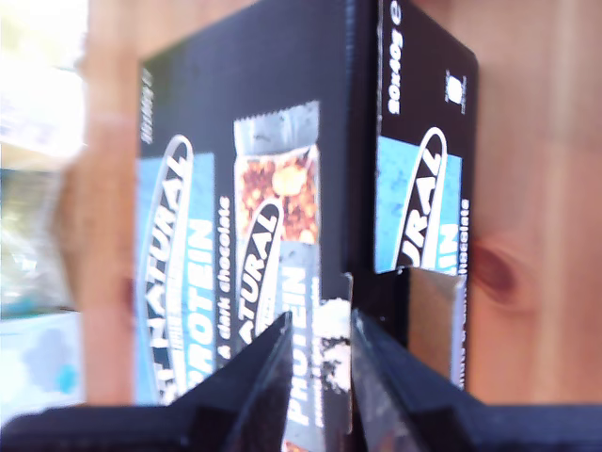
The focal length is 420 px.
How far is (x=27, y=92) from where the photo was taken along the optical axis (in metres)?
0.401

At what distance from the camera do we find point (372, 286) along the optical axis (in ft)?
0.440

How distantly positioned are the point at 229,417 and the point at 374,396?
0.040 m

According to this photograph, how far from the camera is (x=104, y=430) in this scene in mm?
55

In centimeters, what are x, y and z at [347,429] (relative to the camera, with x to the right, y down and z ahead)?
(1.2, 6.0, 13.0)

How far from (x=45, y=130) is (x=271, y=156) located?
374 mm

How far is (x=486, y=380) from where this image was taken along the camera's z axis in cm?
20.2

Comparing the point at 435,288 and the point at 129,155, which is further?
the point at 129,155

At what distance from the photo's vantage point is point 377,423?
9.9cm

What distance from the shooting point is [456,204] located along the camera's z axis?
0.184m

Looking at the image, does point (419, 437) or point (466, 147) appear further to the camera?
point (466, 147)

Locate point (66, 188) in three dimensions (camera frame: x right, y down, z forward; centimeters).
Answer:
(-27.1, -4.8, 48.0)

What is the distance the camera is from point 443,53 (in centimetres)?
16.6

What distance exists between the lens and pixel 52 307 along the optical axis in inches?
18.18

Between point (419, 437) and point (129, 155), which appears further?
point (129, 155)

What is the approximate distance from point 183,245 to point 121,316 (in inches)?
10.37

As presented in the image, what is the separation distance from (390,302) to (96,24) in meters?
0.445
